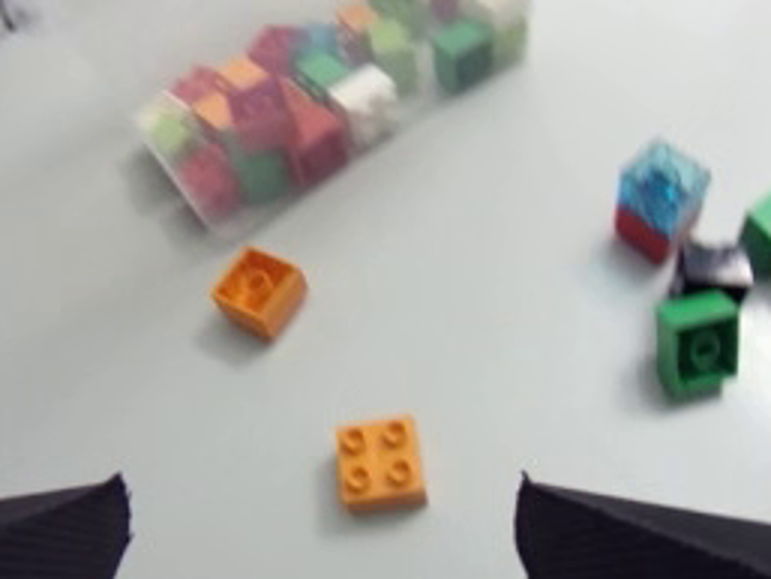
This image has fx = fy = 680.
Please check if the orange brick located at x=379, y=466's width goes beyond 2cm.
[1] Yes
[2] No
[1] Yes
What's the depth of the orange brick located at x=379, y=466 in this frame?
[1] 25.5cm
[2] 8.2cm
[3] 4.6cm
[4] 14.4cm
[1] 25.5cm
